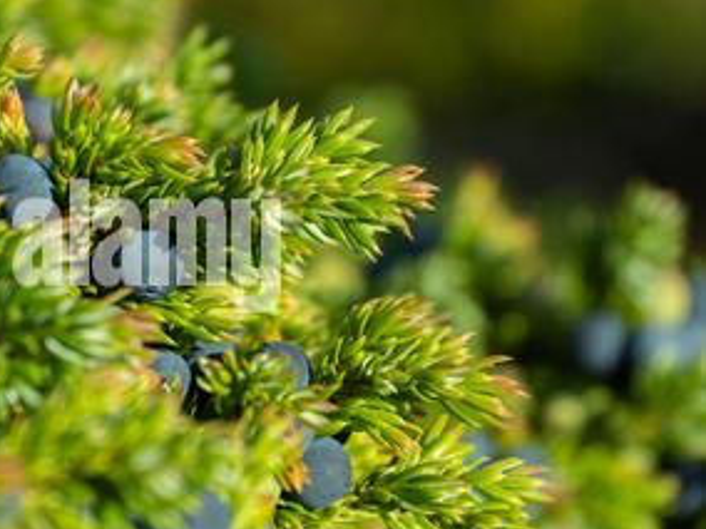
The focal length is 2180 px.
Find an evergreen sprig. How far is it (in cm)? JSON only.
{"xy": [408, 371], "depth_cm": 26.2}
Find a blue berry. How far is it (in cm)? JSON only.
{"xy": [326, 473], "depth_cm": 25.2}
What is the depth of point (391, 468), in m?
0.26
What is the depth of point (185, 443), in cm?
22.6
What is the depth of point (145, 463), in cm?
22.3
